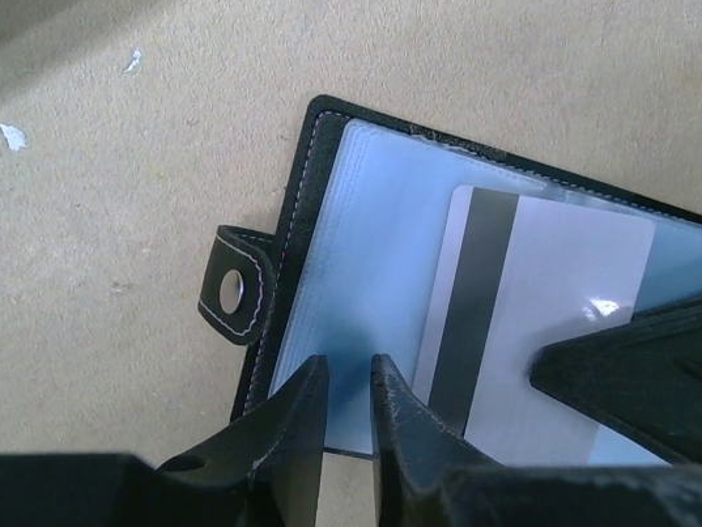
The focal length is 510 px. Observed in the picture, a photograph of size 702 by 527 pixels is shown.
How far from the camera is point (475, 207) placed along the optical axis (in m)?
0.147

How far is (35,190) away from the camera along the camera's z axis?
0.139m

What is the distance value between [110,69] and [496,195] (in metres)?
0.110

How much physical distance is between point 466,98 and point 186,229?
0.089 meters

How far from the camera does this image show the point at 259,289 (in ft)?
0.433

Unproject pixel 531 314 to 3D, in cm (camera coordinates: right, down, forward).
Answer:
(5.5, 1.6, 15.2)

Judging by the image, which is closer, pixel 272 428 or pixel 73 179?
pixel 272 428

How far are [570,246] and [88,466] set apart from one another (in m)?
0.145

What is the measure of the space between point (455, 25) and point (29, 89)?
0.115m

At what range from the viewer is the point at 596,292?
0.151 meters

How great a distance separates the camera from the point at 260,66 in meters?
0.140

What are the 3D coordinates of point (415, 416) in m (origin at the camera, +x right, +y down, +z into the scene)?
(0.012, 0.029, 0.094)

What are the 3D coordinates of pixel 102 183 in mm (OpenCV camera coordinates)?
(-67, -21, 141)

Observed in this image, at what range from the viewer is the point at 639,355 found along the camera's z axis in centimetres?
12.6

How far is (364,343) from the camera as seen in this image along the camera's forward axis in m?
0.152

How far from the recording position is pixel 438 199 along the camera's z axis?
14.7 centimetres

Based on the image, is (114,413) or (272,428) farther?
(114,413)

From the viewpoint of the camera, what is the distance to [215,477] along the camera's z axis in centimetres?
6.4

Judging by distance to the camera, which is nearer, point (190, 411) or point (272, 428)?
point (272, 428)

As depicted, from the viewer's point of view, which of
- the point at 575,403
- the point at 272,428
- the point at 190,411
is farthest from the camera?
the point at 190,411

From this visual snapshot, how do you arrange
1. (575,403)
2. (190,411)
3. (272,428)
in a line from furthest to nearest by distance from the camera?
(190,411) → (575,403) → (272,428)

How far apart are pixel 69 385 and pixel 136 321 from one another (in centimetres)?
2.7

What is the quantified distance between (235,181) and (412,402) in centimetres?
8.0
